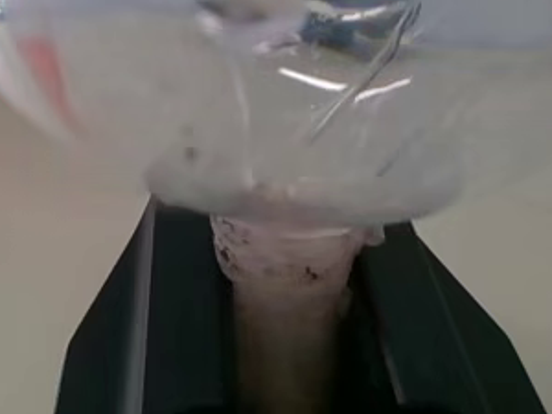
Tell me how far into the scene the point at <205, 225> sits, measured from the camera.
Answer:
It's about 7.0 cm away.
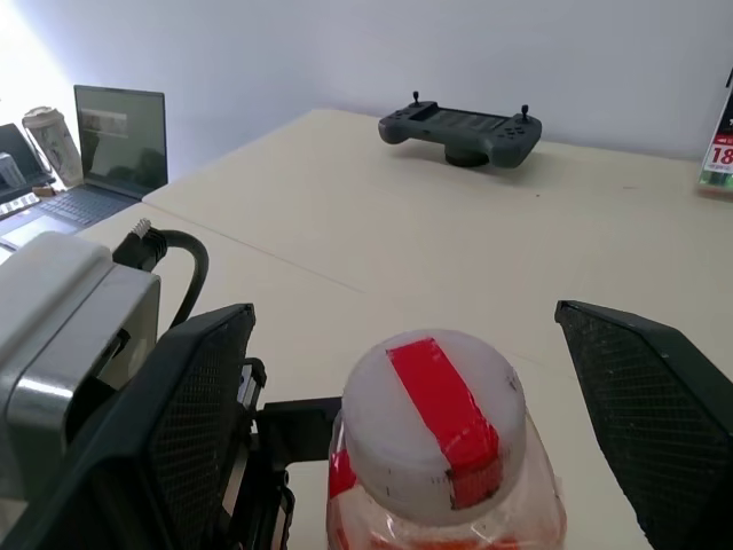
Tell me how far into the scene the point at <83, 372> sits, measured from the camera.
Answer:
It's about 9.0 cm away.
